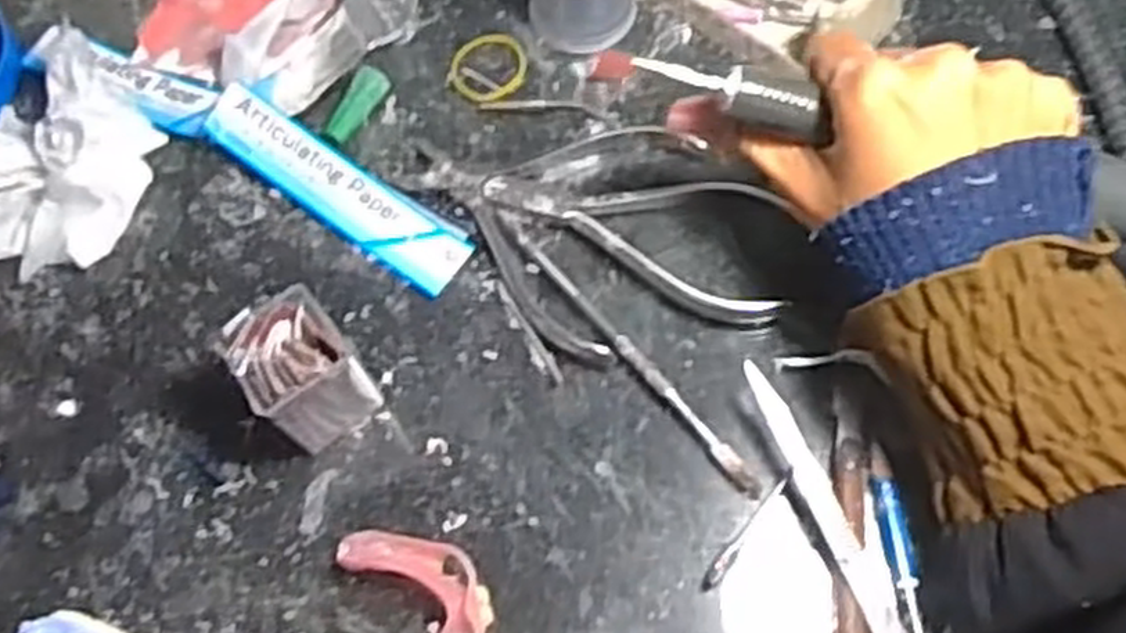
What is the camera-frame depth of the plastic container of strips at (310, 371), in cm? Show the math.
Edge pixels: (254, 305), (342, 443)
Actual span across the line of sight ~ 5.5 cm
Apparent span = sqrt((342 - 254)**2 + (443 - 305)**2) = 164 px
Focal length ~ 1080 px
Distance from the camera = focal length * actual span / apparent span = 1080 * 5.5 / 164 = 36.2 cm
